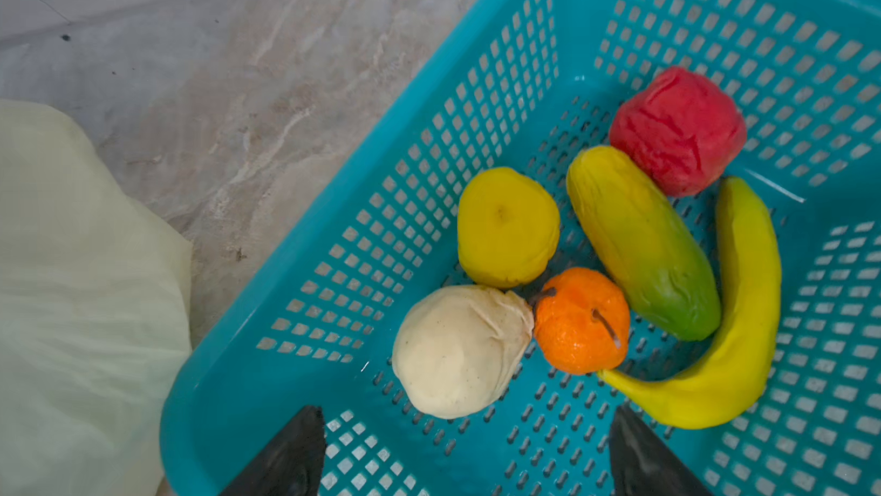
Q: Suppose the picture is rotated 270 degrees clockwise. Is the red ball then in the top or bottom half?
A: top
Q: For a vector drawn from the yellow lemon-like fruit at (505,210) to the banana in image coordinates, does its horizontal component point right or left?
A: right
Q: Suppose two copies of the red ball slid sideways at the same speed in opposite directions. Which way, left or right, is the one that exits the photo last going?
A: left
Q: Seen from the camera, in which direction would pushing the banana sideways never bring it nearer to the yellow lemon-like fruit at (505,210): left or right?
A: right
